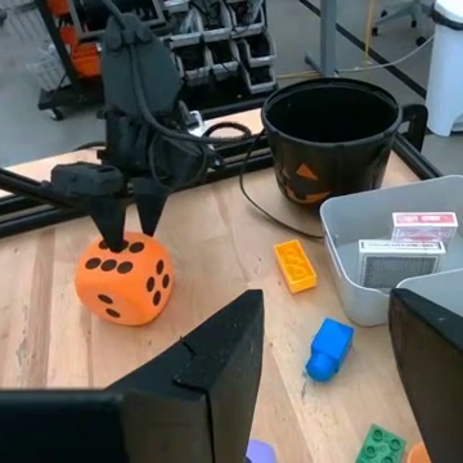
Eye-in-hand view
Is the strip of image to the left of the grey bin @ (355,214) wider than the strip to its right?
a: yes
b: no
a
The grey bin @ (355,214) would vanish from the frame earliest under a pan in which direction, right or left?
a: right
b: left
b
